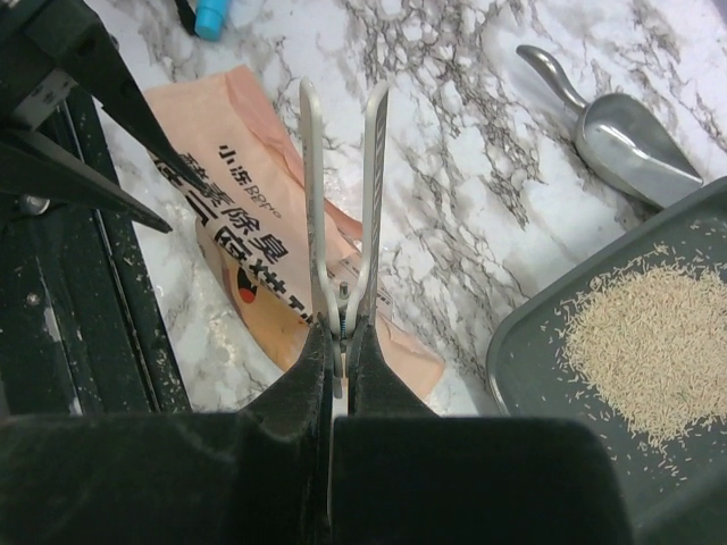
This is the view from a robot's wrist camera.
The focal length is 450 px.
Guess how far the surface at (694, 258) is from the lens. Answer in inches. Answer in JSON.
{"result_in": 18.1}
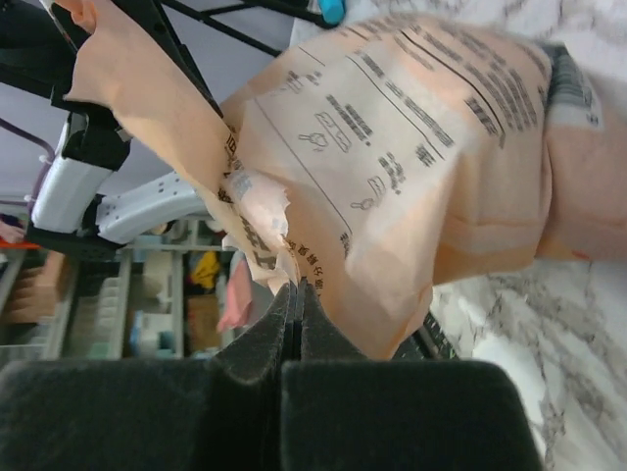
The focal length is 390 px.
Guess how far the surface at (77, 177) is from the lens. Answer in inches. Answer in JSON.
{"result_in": 17.7}
